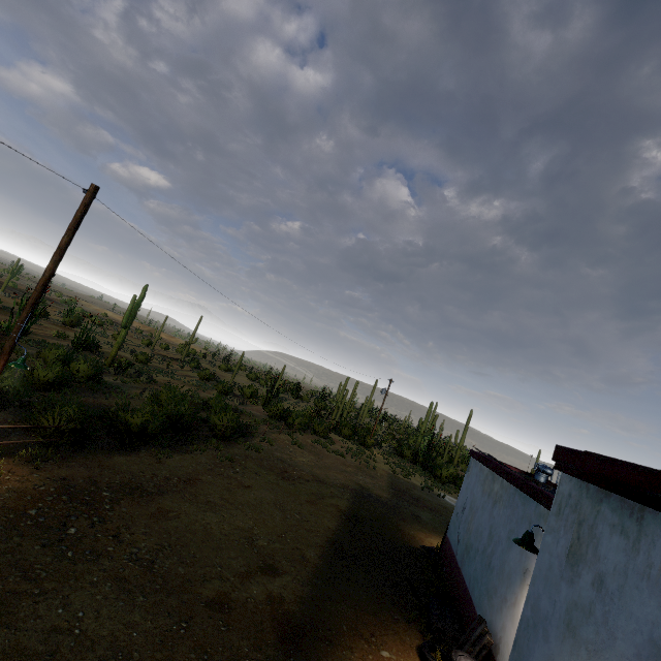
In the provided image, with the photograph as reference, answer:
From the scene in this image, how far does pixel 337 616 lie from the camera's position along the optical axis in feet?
24.2

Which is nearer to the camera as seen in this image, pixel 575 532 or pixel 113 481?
pixel 575 532

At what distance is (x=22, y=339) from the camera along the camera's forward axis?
27.4 metres

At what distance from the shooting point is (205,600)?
635cm

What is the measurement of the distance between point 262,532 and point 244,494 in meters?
2.38

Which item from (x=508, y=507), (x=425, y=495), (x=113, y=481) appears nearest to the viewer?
(x=508, y=507)

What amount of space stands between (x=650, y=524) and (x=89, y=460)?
12973mm

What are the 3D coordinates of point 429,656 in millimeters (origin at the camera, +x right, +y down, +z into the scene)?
(2075, 6855, 6953)

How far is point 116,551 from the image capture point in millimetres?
6746

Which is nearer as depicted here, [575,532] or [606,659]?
[606,659]

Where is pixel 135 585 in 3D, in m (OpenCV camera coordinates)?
(-3.58, 4.69, 6.09)

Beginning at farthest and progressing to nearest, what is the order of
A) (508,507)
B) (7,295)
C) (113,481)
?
1. (7,295)
2. (113,481)
3. (508,507)

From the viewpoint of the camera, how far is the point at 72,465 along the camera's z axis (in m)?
9.67

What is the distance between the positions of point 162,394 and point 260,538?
42.3ft

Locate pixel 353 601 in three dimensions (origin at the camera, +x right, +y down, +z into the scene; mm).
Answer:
(568, 6627, 8078)

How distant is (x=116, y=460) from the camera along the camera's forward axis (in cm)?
1100

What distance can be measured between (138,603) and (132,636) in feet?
2.19

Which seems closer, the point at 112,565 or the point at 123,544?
the point at 112,565

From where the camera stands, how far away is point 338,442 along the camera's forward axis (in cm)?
3234

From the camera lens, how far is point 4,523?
6.44 m

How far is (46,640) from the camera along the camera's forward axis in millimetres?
4609

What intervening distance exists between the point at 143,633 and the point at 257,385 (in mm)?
66460

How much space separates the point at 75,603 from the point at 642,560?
744 centimetres
